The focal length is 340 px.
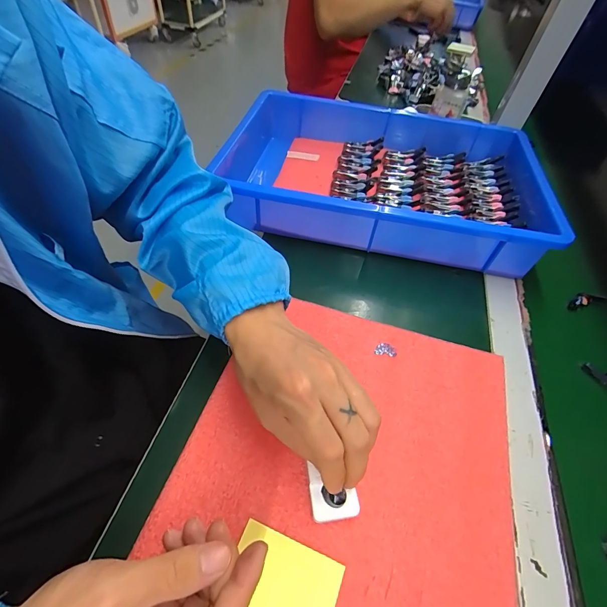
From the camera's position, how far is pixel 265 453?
0.943ft

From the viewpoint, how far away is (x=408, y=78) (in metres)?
0.81

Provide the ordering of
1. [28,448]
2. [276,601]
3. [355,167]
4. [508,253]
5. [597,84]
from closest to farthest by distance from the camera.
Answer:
[276,601] < [28,448] < [508,253] < [355,167] < [597,84]

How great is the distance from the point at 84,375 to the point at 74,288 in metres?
0.12

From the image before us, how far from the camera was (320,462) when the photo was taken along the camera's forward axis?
0.727ft

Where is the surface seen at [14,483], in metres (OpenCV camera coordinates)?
(-0.270, 0.168, 0.319)

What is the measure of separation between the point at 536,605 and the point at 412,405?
15.6 cm

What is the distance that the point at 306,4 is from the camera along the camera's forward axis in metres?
0.89

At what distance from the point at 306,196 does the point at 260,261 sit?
139 millimetres

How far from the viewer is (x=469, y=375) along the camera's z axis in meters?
0.34

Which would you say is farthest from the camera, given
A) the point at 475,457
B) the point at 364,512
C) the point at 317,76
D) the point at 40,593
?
the point at 317,76

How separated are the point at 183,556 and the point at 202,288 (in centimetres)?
17.9

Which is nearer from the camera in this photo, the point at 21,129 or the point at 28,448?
the point at 21,129

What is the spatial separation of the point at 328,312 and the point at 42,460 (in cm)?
32.4

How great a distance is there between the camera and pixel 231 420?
30.3 centimetres

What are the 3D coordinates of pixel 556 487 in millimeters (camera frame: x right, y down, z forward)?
(217, 158, 293)

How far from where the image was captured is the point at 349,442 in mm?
224

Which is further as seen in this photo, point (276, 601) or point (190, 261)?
point (190, 261)

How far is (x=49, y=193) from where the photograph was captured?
244mm

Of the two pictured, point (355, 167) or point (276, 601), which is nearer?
point (276, 601)

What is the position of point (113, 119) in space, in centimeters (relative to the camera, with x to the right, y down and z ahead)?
(-15.5, -15.0, 27.8)

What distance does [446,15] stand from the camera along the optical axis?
81.8cm

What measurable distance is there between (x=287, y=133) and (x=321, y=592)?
2.060 feet
